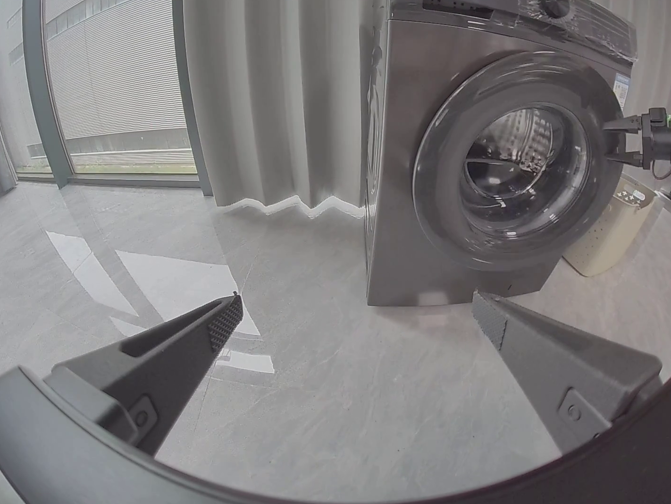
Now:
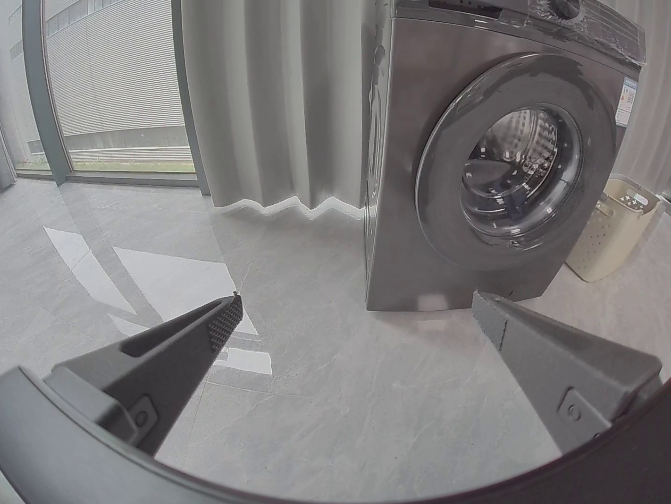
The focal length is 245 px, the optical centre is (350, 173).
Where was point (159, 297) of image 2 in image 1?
[160, 297]
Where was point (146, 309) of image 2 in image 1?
[147, 309]
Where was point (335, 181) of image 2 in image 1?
[335, 180]
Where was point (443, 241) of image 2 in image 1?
[441, 236]
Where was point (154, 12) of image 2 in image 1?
[154, 15]
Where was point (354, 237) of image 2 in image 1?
[355, 235]
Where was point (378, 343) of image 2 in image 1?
[379, 338]
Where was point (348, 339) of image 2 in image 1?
[350, 335]
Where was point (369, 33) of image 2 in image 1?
[367, 34]
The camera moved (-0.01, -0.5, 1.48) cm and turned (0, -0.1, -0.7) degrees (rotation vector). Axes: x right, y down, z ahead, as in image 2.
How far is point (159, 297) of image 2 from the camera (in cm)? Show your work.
Same point in image 1: (160, 297)
Lens distortion: too large to triangulate
Depth: about 61.8 cm
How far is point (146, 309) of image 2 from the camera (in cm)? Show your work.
Same point in image 1: (147, 309)
Lens distortion: too large to triangulate
Depth: about 56.7 cm
